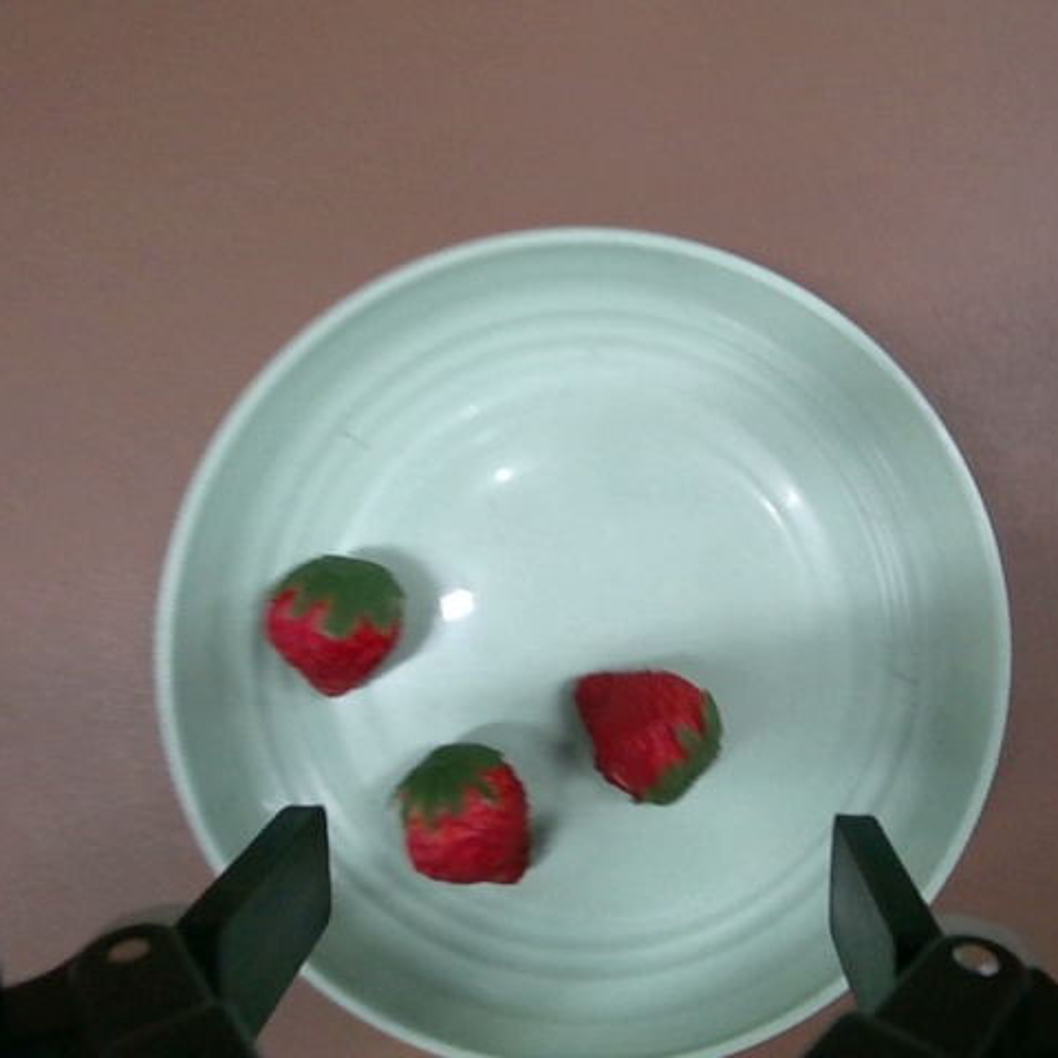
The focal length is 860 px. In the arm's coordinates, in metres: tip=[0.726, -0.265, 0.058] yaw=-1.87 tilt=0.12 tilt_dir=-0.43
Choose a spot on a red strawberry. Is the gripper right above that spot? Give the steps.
Red strawberry: pixel (651, 721)
Where the gripper would land: (592, 784)
Offset right in the image ≈ 0.015 m
Offset up in the image ≈ 0.020 m
Image right, in the arm's axes = (cos(yaw), sin(yaw)) = (cos(-1.87), sin(-1.87)) = (-0.295, -0.956)
Image up, in the arm's axes = (-sin(yaw), cos(yaw)) = (0.956, -0.295)
Move = offset right × image right + offset up × image up = 0.015 × (-0.295, -0.956) + 0.020 × (0.956, -0.295) = (0.015, -0.020) m
New position = tip + move = (0.726, -0.265) + (0.015, -0.020) = (0.741, -0.285) m
Length of the move = √(0.015² + (-0.020)²) = 0.025 m
Lined up (within 0.02 m)? 0.025 ≥ 0.02, so no
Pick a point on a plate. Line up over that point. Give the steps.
Plate: pixel (616, 450)
Where the gripper would land: (592, 784)
Offset right in the image ≈ 0.008 m
Offset up in the image ≈ 0.086 m
Image right, in the arm's axes = (cos(yaw), sin(yaw)) = (cos(-1.87), sin(-1.87)) = (-0.295, -0.956)
Image up, in the arm's axes = (-sin(yaw), cos(yaw)) = (0.956, -0.295)
Move = offset right × image right + offset up × image up = 0.008 × (-0.295, -0.956) + 0.086 × (0.956, -0.295) = (0.080, -0.033) m
New position = tip + move = (0.726, -0.265) + (0.080, -0.033) = (0.806, -0.298) m
Length of the move = √(0.080² + (-0.033)²) = 0.087 m
Lined up to begin with (within 0.02 m)? 0.087 ≥ 0.02, so no
